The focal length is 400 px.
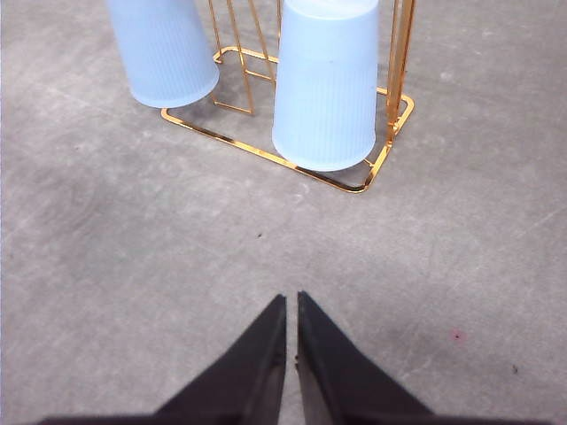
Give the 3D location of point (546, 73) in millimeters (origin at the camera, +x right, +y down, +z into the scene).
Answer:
(252, -137, 398)

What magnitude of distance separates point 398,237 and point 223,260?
13.6 centimetres

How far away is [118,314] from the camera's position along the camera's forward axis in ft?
0.957

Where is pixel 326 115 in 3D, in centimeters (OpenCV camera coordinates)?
(2.4, -6.4, 26.8)

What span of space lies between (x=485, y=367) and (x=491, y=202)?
5.12 inches

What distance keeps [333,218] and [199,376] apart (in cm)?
25.1

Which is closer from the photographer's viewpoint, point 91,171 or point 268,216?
point 268,216

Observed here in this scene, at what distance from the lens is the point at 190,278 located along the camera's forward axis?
30.3cm

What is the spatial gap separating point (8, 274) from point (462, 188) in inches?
14.62

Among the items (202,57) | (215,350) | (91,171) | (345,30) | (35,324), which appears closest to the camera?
(345,30)

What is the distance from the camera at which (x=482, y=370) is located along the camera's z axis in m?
0.251

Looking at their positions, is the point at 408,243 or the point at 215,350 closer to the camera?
the point at 215,350

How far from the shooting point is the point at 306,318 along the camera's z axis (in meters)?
0.106

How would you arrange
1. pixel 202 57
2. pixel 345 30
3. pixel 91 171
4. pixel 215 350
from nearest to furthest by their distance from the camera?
pixel 345 30 → pixel 215 350 → pixel 202 57 → pixel 91 171

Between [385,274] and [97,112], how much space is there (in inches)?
13.26

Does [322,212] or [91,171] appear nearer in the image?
[322,212]

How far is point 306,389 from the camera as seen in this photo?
0.323 ft

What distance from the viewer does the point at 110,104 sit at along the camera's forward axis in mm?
429

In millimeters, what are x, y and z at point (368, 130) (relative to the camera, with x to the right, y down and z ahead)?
(57, -60, 295)

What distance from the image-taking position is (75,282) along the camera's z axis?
31.0 cm

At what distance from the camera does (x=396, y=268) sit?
293mm

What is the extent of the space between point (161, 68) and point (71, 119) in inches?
6.04

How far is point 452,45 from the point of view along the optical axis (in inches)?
17.12
